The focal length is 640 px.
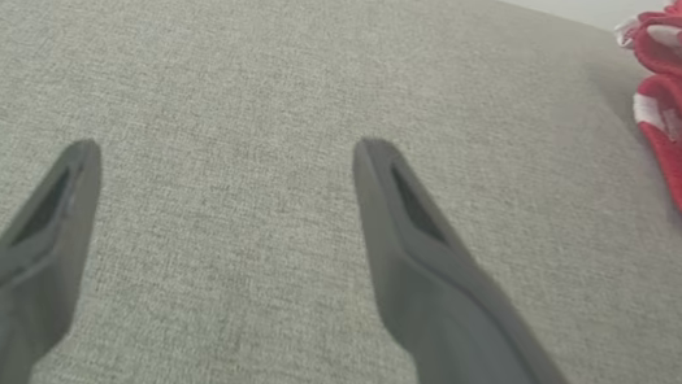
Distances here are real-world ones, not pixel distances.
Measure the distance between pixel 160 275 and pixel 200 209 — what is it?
30 mm

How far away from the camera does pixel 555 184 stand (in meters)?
0.28

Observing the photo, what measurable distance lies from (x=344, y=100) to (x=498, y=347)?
21.5cm

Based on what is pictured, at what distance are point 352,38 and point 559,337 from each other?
17.6cm

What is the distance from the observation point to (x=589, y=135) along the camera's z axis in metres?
0.32

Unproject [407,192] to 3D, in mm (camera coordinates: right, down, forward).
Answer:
(10, 0, 97)

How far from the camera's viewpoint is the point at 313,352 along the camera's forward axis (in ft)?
0.64

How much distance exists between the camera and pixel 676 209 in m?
0.29

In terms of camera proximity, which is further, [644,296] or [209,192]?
[644,296]

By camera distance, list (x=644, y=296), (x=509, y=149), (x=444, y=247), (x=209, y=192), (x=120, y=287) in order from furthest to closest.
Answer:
(x=509, y=149), (x=644, y=296), (x=209, y=192), (x=120, y=287), (x=444, y=247)

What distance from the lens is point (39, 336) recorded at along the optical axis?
0.262ft

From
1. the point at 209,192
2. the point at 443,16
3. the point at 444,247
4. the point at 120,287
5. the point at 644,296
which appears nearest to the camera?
the point at 444,247

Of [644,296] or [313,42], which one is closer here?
[644,296]

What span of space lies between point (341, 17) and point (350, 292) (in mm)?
187

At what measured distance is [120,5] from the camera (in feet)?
0.96

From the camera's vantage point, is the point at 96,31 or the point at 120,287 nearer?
the point at 120,287

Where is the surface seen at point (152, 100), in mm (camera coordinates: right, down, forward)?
(-76, -37, 246)

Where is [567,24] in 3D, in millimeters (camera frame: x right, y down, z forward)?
(151, -115, 449)

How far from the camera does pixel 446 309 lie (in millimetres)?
80

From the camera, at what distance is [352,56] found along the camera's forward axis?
1.031 ft

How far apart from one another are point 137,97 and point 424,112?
0.421 ft

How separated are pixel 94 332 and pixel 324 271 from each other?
3.01 inches

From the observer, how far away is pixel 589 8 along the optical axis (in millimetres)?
656
